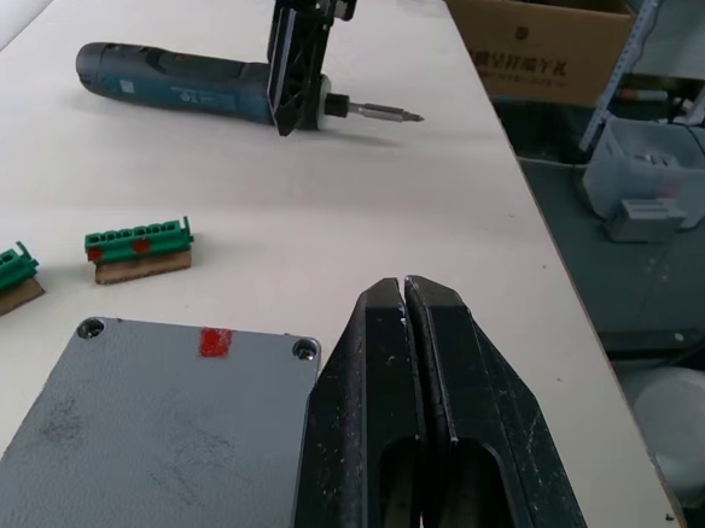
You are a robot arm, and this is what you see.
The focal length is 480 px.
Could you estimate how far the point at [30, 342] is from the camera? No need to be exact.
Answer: ~21 centimeters.
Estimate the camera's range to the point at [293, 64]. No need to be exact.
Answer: ~27 centimeters.
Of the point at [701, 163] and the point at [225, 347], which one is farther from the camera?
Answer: The point at [701, 163].
